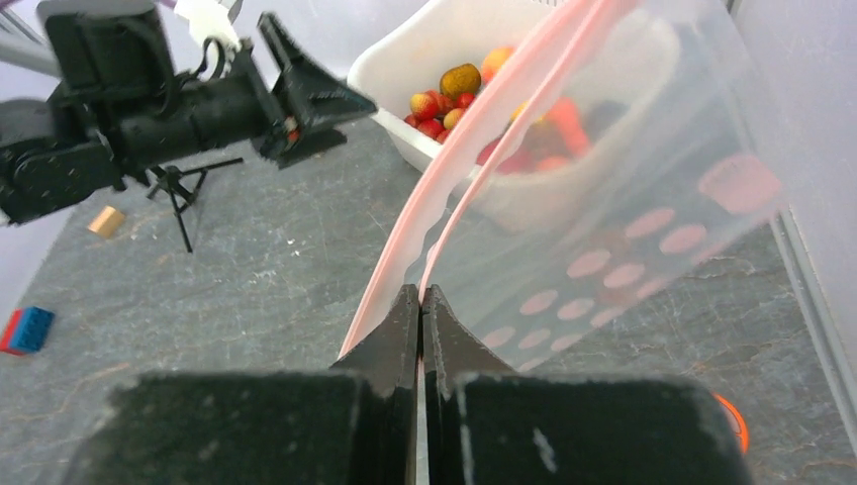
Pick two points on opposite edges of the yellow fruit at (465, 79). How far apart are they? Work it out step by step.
Actual size ≈ 6.3 cm
Edges: (440, 87), (480, 76)
Size in pixels = √((480 − 440)² + (87 − 76)²) = 41 px
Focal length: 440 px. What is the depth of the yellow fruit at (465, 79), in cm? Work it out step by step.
Depth = focal length × actual size ÷ size in pixels = 440 × 6.3 ÷ 41 = 67.6 cm
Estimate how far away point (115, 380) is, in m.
0.595
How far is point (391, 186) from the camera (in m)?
0.643
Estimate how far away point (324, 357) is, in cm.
53.1
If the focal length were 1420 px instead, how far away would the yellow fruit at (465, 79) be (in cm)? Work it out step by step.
Depth = focal length × actual size ÷ size in pixels = 1420 × 6.3 ÷ 41 = 218.2 cm
